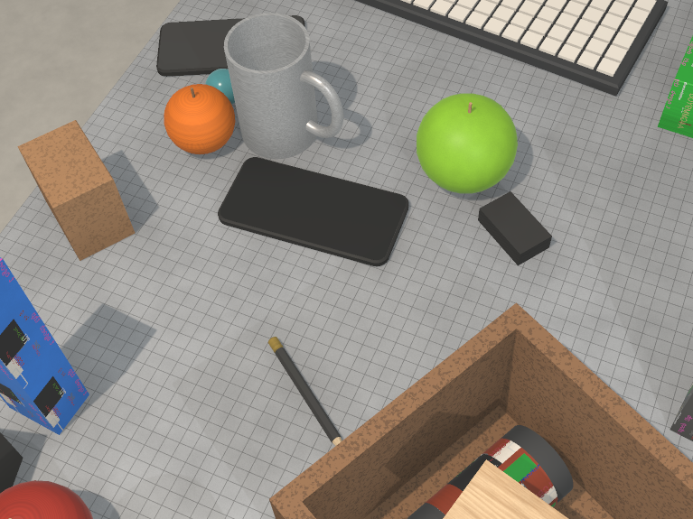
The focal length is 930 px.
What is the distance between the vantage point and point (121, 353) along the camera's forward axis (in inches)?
28.65

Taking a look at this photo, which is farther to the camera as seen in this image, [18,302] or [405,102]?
[405,102]

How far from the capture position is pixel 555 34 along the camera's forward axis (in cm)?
87.6

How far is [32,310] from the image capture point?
1.965 feet

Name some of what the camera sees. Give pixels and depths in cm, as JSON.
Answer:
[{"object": "box", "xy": [78, 189], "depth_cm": 72.3}, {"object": "block", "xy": [514, 227], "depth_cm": 75.7}, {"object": "pencil", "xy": [304, 391], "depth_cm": 69.5}, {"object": "phone", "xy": [314, 210], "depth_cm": 78.6}]

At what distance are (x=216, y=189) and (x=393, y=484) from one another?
12.33 inches

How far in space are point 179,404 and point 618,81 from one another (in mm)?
483

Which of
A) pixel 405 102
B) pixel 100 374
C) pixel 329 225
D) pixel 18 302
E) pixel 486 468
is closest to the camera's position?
pixel 486 468

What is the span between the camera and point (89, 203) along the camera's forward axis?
0.733 meters

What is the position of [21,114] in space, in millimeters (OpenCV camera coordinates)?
(-746, -334, 2138)

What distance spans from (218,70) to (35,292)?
0.840ft

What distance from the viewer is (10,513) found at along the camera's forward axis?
1.925 feet

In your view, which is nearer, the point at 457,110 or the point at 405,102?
the point at 457,110

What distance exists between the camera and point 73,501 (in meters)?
0.608

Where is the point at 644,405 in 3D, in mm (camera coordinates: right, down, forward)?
(220, 108, 685)

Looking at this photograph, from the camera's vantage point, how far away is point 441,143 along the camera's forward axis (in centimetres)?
74.6

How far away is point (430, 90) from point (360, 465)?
1.380 ft

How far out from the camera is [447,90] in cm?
86.6
